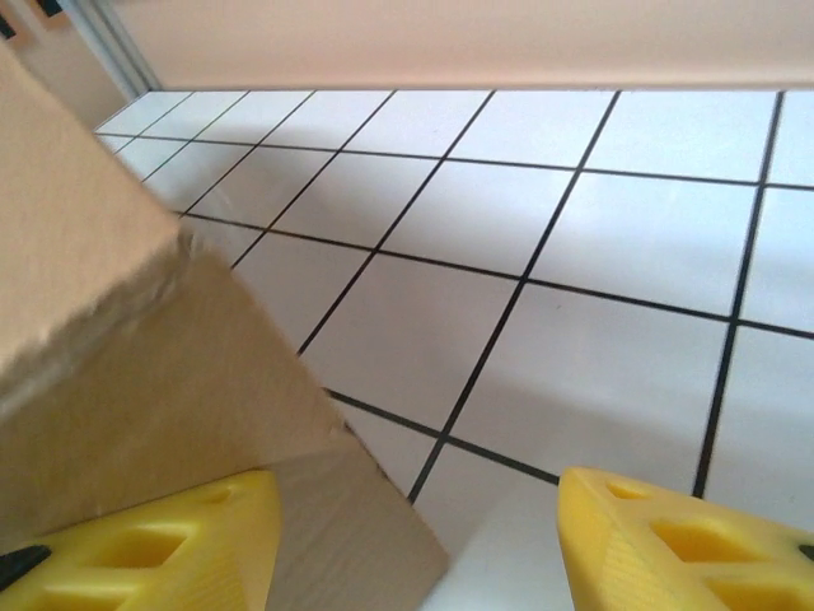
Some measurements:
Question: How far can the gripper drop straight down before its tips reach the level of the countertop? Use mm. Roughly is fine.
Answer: The tips are 114 mm up.

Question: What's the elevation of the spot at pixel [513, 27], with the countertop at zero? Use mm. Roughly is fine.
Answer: Its height is 33 mm.

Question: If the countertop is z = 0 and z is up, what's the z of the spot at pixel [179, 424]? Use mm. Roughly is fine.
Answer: Its height is 146 mm.

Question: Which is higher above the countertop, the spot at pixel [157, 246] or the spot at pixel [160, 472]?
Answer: It's the spot at pixel [157, 246].

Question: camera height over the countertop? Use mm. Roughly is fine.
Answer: It's 204 mm up.

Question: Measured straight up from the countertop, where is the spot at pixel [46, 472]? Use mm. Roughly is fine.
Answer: Its height is 155 mm.

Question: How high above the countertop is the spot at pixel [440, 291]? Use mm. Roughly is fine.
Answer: It's 0 mm up.

